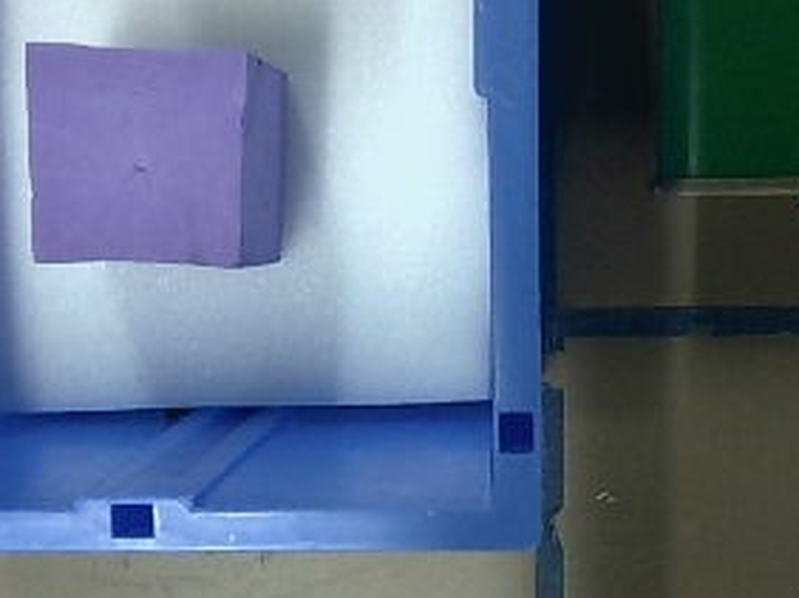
What depth would a depth sensor at the camera report for the purple block (mm)? Leave out the unit.
350
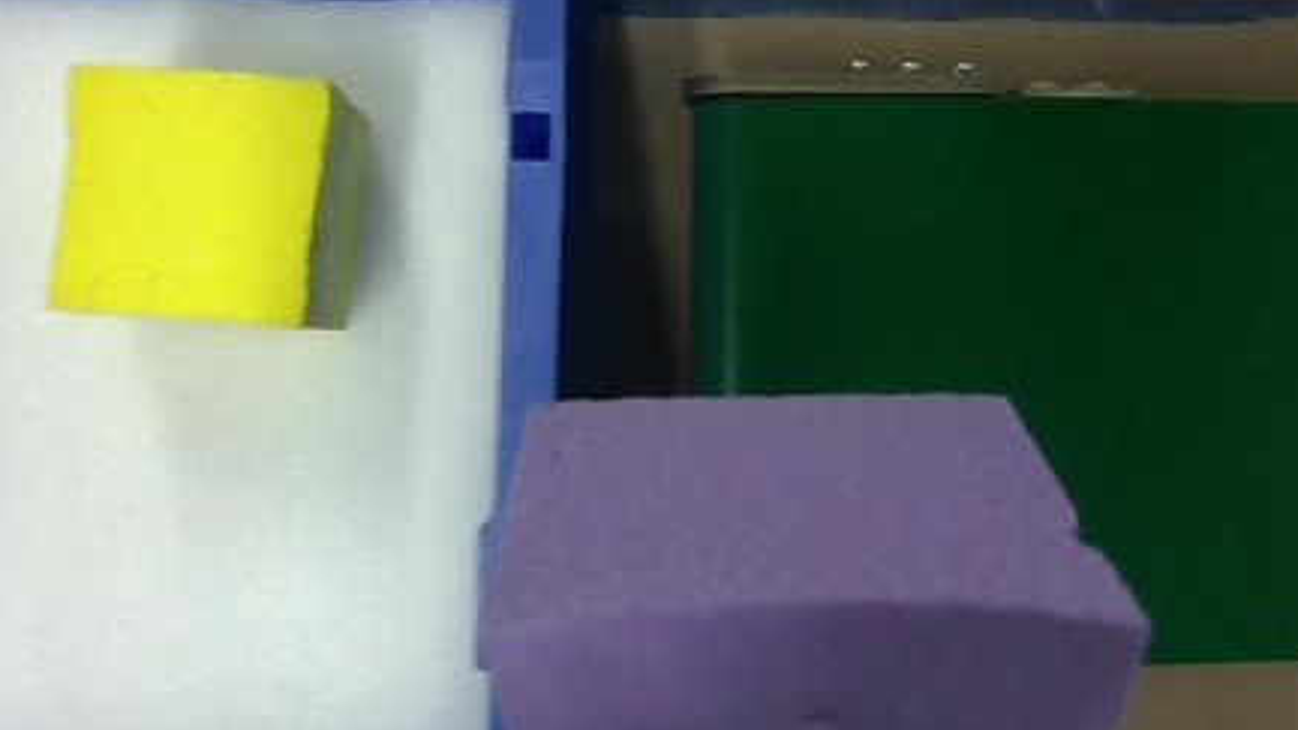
What depth would a depth sensor at the camera report for the purple foam block located at (806, 638) (mm)? Leave out the unit.
125
